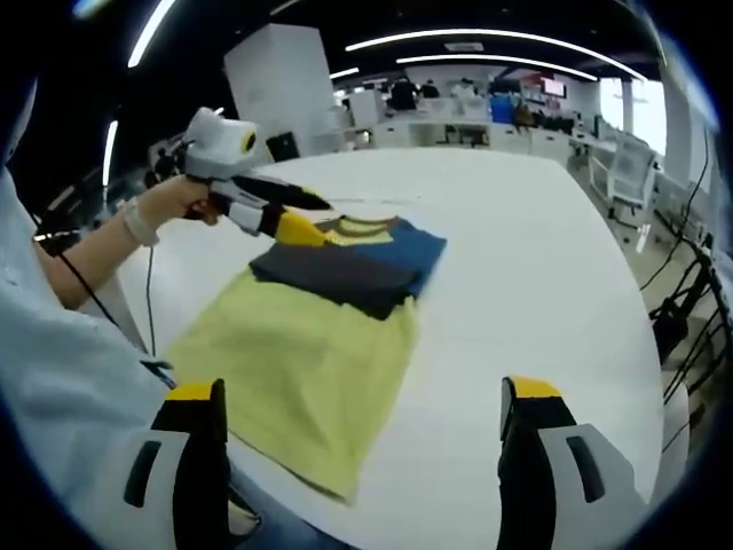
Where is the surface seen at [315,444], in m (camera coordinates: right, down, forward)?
(-0.043, 0.156, 0.184)

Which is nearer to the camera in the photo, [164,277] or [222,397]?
[222,397]

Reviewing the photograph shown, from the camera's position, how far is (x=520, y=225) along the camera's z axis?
39.0cm

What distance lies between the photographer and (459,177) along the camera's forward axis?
61.9 centimetres

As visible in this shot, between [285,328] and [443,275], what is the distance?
0.755 feet

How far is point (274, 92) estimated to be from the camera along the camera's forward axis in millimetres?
2290

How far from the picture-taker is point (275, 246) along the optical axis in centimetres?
47.2

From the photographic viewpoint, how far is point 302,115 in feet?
8.395

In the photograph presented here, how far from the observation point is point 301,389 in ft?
0.745

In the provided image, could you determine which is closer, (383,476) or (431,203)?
(383,476)

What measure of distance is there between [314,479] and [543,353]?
10.35 inches

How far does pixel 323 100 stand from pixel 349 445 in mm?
3682

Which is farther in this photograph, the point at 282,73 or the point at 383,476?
the point at 282,73

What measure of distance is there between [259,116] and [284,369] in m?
3.480

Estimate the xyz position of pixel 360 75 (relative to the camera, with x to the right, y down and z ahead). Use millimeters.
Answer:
(-54, -5273, 4767)

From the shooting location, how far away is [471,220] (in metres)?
0.428

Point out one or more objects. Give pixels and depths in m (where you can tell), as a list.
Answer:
- dark panel (344, 275): 0.365 m
- white table (538, 287): 0.272 m
- yellow T-shirt (304, 355): 0.269 m
- office chair (630, 172)

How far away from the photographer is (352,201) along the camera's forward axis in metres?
0.601
